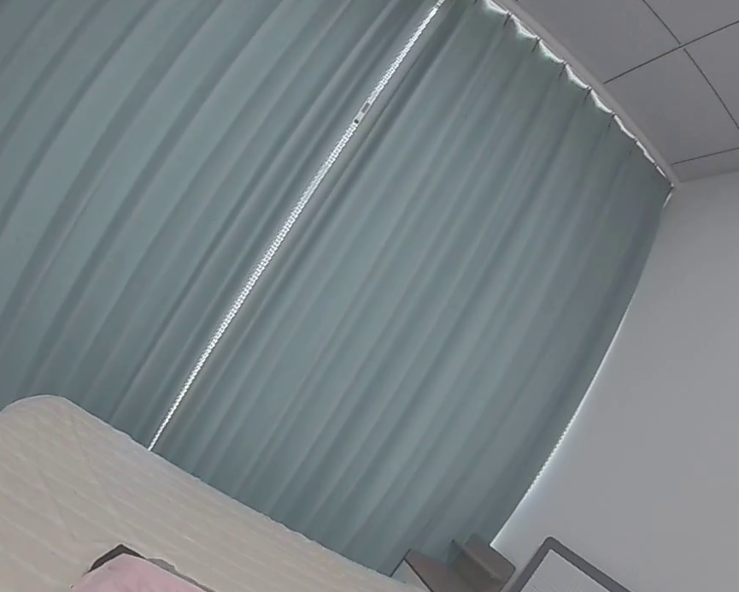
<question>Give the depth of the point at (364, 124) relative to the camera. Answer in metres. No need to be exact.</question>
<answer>1.8 m.</answer>
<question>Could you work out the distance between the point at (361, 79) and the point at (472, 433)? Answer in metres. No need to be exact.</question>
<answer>1.6 m.</answer>
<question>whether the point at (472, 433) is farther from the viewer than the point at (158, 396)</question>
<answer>Yes.</answer>
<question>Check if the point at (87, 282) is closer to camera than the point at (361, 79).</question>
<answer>Yes.</answer>
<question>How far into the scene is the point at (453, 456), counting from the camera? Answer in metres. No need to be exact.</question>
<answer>1.9 m.</answer>
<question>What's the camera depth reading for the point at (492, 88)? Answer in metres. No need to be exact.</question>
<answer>2.0 m.</answer>
